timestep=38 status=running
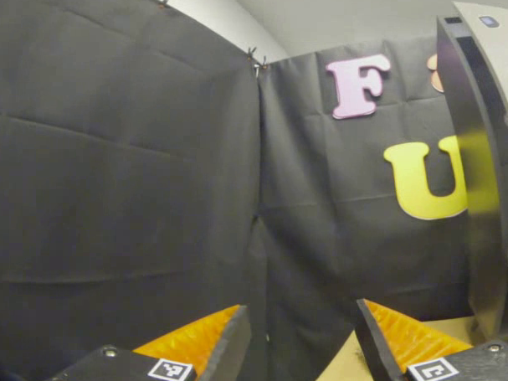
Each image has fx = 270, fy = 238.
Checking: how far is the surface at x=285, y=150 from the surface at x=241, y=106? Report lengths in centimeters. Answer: 32.6
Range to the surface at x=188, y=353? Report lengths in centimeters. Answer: 9.9
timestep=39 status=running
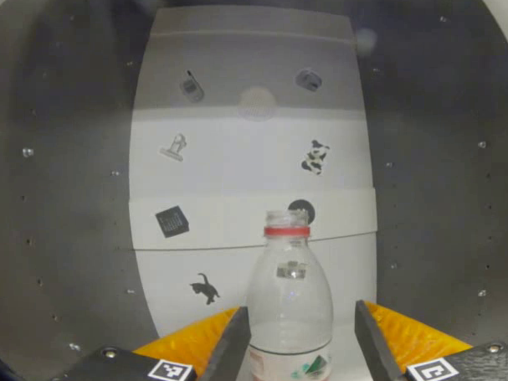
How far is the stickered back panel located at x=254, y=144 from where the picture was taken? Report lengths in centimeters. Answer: 37.9
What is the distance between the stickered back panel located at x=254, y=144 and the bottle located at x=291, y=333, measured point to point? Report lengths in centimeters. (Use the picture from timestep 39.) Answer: 29.7
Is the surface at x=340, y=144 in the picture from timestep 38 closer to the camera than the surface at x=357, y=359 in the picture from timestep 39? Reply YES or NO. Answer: NO
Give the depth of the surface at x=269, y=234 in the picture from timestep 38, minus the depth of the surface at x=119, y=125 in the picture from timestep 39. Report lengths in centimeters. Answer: 76.6
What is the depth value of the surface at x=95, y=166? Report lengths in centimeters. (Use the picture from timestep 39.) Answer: 25.2
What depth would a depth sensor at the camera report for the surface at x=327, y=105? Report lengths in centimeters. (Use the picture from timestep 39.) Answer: 39.3
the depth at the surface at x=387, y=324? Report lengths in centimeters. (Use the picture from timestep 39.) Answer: 10.9
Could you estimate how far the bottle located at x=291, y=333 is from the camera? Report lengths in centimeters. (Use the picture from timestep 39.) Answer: 13.7
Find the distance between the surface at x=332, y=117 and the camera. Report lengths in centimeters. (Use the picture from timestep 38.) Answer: 103.6
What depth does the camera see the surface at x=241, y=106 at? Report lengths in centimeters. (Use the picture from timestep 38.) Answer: 117.9
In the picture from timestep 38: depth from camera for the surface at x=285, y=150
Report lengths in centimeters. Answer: 110.5
